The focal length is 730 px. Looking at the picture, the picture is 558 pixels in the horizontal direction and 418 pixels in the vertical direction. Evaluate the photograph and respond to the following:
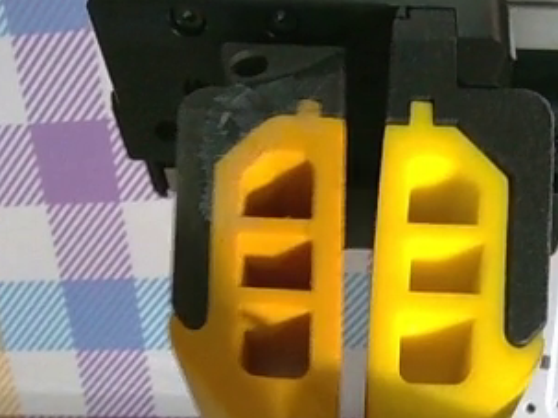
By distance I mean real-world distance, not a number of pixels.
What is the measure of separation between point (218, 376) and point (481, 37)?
0.223 feet

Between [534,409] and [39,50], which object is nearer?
[534,409]

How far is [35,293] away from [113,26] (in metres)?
0.778

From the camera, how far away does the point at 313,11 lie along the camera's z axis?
0.408 ft

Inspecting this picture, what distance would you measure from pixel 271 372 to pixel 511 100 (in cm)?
5.6

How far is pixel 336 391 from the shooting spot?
0.326ft

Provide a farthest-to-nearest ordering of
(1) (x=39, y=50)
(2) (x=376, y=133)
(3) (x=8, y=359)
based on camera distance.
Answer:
1. (3) (x=8, y=359)
2. (1) (x=39, y=50)
3. (2) (x=376, y=133)

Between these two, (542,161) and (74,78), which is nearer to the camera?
(542,161)

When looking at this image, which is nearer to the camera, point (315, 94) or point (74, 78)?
point (315, 94)

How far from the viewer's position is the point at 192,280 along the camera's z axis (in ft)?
0.347

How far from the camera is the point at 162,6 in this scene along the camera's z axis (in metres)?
0.126

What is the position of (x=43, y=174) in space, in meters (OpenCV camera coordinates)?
(-0.254, -0.036, 0.814)

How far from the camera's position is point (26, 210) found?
82.9 cm

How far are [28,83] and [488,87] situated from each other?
0.744 metres

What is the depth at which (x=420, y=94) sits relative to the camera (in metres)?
0.114

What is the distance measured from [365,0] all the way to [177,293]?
0.057m

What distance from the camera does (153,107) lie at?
0.141m

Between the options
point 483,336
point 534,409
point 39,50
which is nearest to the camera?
point 483,336

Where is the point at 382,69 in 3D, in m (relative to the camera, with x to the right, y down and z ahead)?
(0.018, -0.024, 0.129)

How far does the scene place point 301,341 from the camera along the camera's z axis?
0.105 m

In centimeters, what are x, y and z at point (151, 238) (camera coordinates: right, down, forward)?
(-13.8, 3.4, 80.9)

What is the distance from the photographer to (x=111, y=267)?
0.827 m

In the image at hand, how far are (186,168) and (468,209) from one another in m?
0.043
